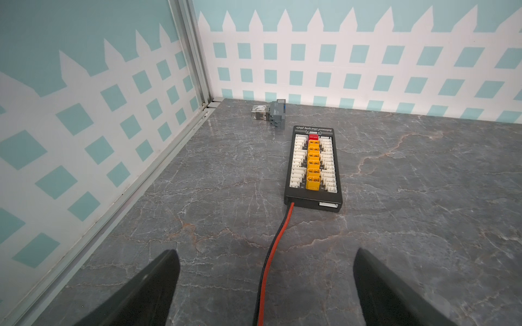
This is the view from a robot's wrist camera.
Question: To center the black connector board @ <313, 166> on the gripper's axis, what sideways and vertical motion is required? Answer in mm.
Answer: The gripper should go 64 mm right and 27 mm down.

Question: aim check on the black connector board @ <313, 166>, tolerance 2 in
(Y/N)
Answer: N

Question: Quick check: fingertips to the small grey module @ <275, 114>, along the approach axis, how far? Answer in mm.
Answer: 272 mm.

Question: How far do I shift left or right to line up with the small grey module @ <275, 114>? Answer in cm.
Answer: It comes to 2.2 cm right.

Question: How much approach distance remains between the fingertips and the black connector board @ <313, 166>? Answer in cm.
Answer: 14.4 cm from the fingertips.

